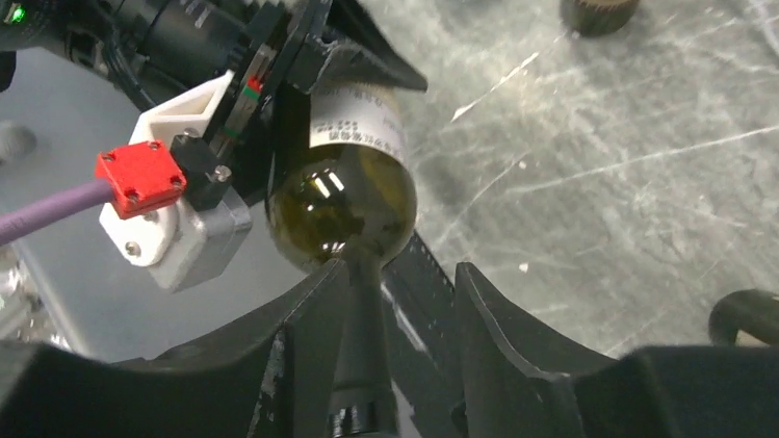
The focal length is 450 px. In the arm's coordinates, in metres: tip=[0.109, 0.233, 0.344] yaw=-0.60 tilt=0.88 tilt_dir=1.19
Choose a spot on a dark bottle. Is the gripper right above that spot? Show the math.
Dark bottle: pixel (758, 317)
Spot straight below the gripper: (497, 221)
Offset right in the picture: about 0.212 m
Offset up in the picture: about -0.072 m
Picture right, in the arm's axes = (cos(yaw), sin(yaw)) = (cos(-0.60), sin(-0.60)) = (0.825, -0.565)
Picture up, in the arm's axes = (-sin(yaw), cos(yaw)) = (0.565, 0.825)
Move = offset right * picture right + offset up * picture up = 0.212 * (0.825, -0.565) + (-0.072) * (0.565, 0.825) = (0.134, -0.179) m
Target = tip + move = (0.109, 0.233) + (0.134, -0.179) = (0.243, 0.054) m
Distance to move = sqrt(0.134^2 + (-0.179)^2) = 0.224 m
Lined up (within 0.02 m)? 0.224 >= 0.02, so no
